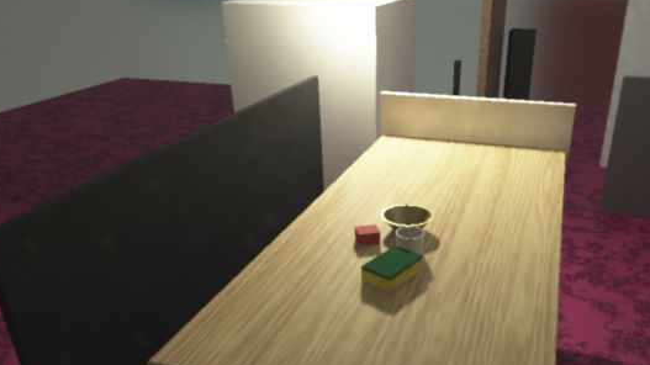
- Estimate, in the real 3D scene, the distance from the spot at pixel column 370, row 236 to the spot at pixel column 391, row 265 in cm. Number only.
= 14.6
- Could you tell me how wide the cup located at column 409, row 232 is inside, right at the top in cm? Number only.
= 5.2
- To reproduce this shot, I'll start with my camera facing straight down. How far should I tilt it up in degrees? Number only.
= 69
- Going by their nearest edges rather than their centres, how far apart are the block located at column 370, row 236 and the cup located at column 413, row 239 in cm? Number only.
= 4.2
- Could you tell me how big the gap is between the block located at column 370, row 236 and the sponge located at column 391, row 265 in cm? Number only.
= 7.2
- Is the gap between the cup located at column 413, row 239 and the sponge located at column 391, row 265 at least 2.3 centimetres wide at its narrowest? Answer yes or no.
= No
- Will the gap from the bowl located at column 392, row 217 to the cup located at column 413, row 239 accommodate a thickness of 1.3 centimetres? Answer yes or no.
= Yes
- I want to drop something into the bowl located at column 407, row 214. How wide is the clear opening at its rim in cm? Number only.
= 10.5
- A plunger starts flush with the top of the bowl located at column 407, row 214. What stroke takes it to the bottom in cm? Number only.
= 3.2
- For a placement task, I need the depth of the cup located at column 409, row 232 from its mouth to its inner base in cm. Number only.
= 3.9
